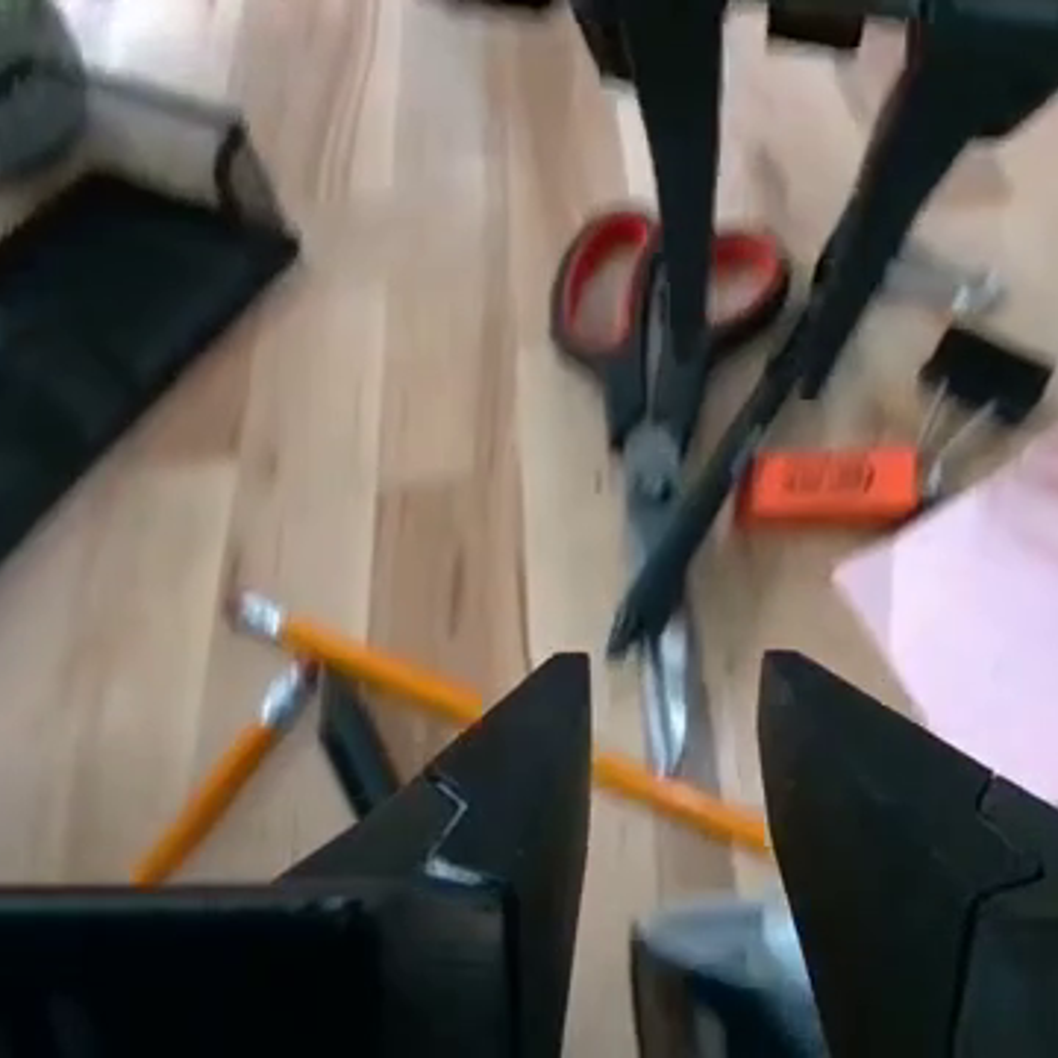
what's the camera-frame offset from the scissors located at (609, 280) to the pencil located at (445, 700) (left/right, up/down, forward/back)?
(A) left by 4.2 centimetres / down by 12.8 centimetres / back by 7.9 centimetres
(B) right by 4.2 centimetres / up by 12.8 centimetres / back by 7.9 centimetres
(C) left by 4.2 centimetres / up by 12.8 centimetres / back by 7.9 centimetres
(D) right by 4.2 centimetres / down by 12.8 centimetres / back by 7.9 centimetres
(A)
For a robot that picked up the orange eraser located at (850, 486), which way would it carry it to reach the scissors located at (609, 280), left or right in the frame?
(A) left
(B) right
(A)
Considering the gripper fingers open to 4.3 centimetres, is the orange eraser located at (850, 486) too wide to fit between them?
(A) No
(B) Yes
(A)
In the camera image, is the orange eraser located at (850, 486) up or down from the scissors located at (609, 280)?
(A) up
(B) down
(B)
